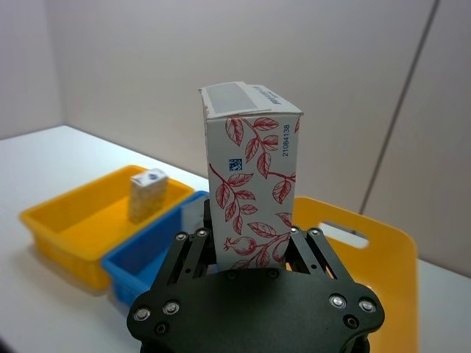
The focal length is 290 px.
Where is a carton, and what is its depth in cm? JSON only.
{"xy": [249, 190], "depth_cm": 11.9}
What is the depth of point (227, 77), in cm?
62.8
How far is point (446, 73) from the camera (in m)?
0.44
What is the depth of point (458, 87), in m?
0.44
